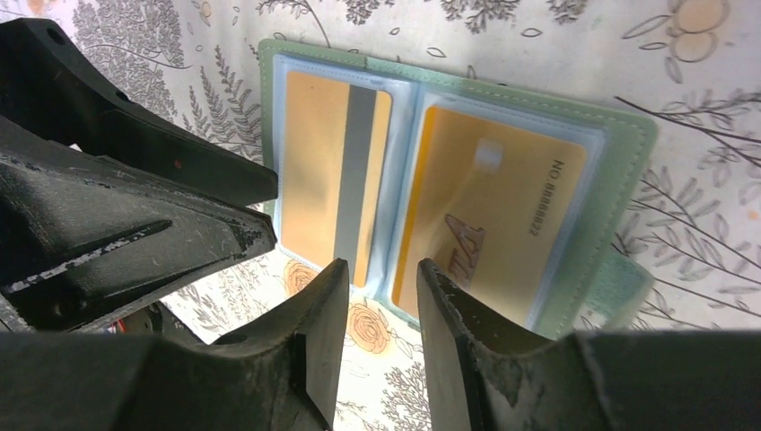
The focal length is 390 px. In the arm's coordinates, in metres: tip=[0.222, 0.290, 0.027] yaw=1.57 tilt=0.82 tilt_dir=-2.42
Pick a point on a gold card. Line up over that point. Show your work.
Gold card: pixel (498, 172)
Where the gripper would land: (398, 258)
Gap right in the picture ≈ 0.040 m
Gap up in the picture ≈ 0.039 m
Picture right, in the arm's axes = (cos(yaw), sin(yaw)) = (cos(1.57), sin(1.57)) = (0.001, 1.000)
Picture up, in the arm's axes = (-sin(yaw), cos(yaw)) = (-1.000, 0.001)
Move = gap right × picture right + gap up × picture up = 0.040 × (0.001, 1.000) + 0.039 × (-1.000, 0.001) = (-0.039, 0.040) m
Goal = tip + move = (0.222, 0.290) + (-0.039, 0.040) = (0.183, 0.330) m
Distance to move = √((-0.039)² + 0.040²) = 0.056 m
Lined up to begin with (within 0.02 m)? 0.056 ≥ 0.02, so no
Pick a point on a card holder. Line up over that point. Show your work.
Card holder: pixel (471, 174)
Where the gripper would land: (398, 258)
Gap right in the picture ≈ 0.031 m
Gap up in the picture ≈ 0.037 m
Picture right, in the arm's axes = (cos(yaw), sin(yaw)) = (cos(1.57), sin(1.57)) = (0.001, 1.000)
Picture up, in the arm's axes = (-sin(yaw), cos(yaw)) = (-1.000, 0.001)
Move = gap right × picture right + gap up × picture up = 0.031 × (0.001, 1.000) + 0.037 × (-1.000, 0.001) = (-0.037, 0.031) m
Goal = tip + move = (0.222, 0.290) + (-0.037, 0.031) = (0.185, 0.321) m
Distance to move = √((-0.037)² + 0.031²) = 0.048 m
Lined up to begin with (within 0.02 m)? 0.048 ≥ 0.02, so no
